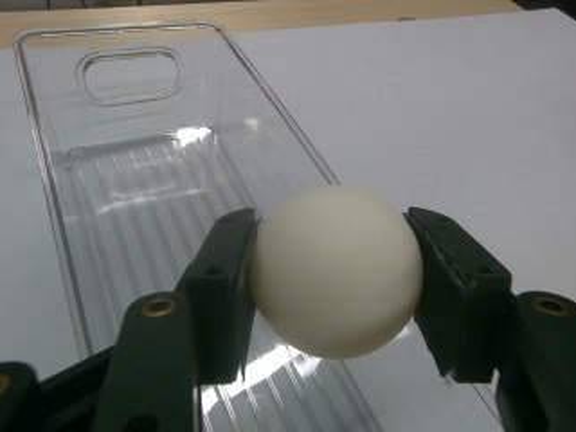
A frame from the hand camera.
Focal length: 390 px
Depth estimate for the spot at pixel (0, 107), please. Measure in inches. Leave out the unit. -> 9.7
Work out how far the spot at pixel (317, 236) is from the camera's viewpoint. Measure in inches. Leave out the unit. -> 2.8
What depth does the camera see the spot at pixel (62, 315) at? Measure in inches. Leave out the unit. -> 7.0
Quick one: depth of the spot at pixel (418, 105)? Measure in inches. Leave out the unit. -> 13.2
